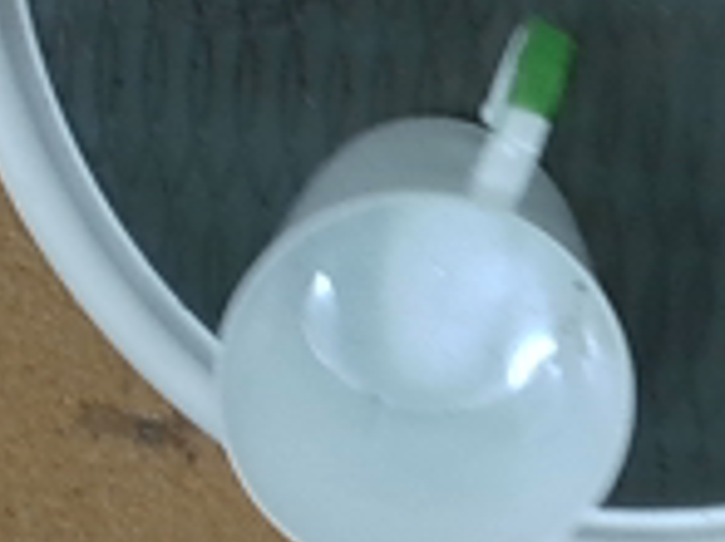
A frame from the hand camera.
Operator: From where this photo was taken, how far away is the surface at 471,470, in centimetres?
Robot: 30.8 cm
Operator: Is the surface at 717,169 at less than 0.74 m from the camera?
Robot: yes
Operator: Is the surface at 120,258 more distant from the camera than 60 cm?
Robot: no
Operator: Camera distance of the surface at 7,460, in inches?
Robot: 22.5 in
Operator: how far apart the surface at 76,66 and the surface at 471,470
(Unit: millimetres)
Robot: 123 mm
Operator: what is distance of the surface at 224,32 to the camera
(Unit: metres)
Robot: 0.330 m
